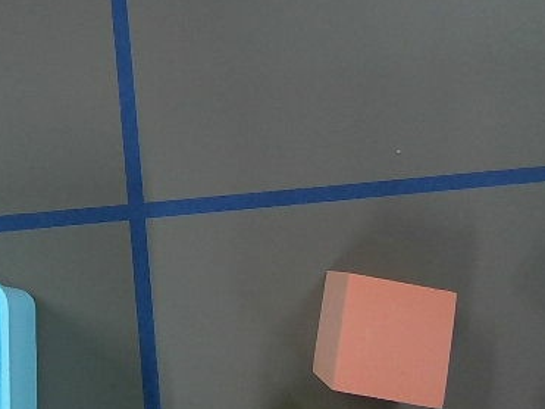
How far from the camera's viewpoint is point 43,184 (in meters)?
0.415

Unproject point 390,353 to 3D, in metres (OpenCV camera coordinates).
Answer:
(0.063, 0.080, 0.378)

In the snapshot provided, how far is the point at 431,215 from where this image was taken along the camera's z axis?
0.444 meters

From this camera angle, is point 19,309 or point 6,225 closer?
point 19,309

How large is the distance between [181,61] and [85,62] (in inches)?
2.39

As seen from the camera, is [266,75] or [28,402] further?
[266,75]

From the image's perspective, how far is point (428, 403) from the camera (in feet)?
1.236

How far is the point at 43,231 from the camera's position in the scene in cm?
41.3

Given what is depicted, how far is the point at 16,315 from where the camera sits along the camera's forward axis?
1.112ft

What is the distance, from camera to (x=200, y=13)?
0.434m

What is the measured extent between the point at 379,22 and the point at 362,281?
6.88 inches

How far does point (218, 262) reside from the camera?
425 millimetres

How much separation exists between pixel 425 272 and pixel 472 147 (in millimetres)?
86

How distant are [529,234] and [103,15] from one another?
1.004ft

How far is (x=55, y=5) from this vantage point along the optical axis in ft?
1.388

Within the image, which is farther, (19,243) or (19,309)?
(19,243)

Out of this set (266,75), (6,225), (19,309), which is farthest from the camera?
(266,75)

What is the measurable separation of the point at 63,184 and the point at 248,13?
161 millimetres

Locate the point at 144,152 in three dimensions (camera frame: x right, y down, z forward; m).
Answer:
(-0.081, -0.033, 0.424)

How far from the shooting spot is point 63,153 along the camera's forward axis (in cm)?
41.8

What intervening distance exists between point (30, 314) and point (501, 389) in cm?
29.2

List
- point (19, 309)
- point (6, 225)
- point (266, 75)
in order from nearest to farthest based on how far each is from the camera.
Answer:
1. point (19, 309)
2. point (6, 225)
3. point (266, 75)

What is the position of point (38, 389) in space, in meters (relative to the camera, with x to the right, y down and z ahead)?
(-0.141, 0.112, 0.406)
